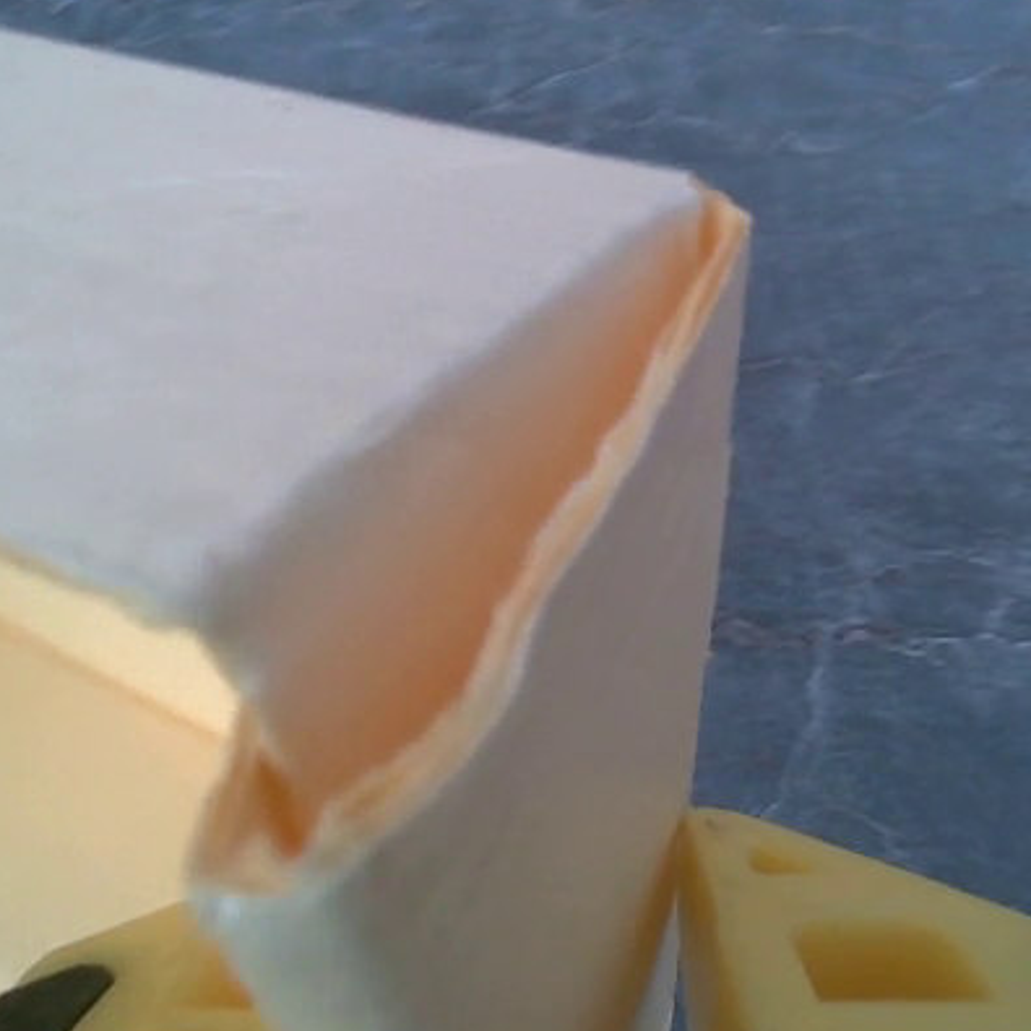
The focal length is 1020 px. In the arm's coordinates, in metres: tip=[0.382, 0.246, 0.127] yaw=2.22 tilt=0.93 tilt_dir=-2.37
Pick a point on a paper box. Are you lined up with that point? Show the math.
Paper box: pixel (175, 397)
Spot straight below the gripper: (587, 856)
Error right in the picture ≈ -0.015 m
Error up in the picture ≈ 0.019 m
Picture right, in the arm's axes = (cos(yaw), sin(yaw)) = (cos(2.22), sin(2.22)) = (-0.605, 0.797)
Picture up, in the arm's axes = (-sin(yaw), cos(yaw)) = (-0.797, -0.605)
Move = error right · picture right + error up · picture up = -0.015 · (-0.605, 0.797) + 0.019 · (-0.797, -0.605) = (-0.006, -0.023) m
Goal = tip + move = (0.382, 0.246) + (-0.006, -0.023) = (0.376, 0.223) m
Length of the move = √((-0.006)² + (-0.023)²) = 0.024 m
Lined up (within 0.02 m)? 0.024 ≥ 0.02, so no
